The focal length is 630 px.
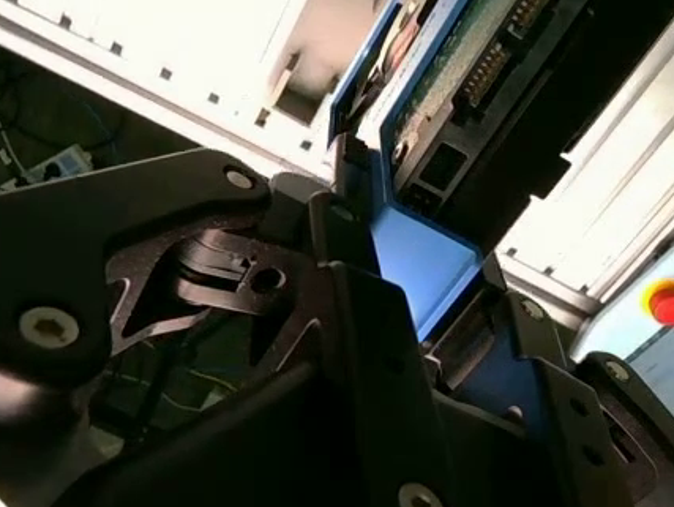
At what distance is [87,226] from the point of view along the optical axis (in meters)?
0.084

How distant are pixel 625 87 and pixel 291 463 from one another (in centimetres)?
47.0

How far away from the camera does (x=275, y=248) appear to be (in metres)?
0.110

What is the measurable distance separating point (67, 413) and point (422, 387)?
0.142ft

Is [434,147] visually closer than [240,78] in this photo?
Yes

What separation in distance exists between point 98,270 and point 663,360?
568mm

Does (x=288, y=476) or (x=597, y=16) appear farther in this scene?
(x=597, y=16)

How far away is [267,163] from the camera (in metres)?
0.504

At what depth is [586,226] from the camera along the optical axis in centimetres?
51.8

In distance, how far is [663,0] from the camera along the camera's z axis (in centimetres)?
10.5

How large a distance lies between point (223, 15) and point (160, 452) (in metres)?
0.433

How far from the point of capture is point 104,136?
1383mm

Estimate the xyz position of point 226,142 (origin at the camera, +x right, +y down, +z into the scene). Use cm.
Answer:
(-8.7, -8.8, 49.6)

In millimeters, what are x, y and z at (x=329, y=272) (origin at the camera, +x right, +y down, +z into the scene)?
(-1, 3, 97)

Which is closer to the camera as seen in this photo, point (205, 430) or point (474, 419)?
point (205, 430)

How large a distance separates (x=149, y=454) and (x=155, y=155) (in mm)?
1407

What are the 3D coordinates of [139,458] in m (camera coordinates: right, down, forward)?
(-0.020, 0.021, 0.065)

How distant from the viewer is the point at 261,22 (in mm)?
449

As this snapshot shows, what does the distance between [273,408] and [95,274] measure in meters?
0.028

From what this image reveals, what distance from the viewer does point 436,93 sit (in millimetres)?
140

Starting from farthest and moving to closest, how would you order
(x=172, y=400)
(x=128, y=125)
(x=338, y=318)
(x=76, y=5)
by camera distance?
(x=172, y=400), (x=128, y=125), (x=76, y=5), (x=338, y=318)

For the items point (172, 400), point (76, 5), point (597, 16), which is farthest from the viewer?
point (172, 400)

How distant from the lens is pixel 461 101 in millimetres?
125
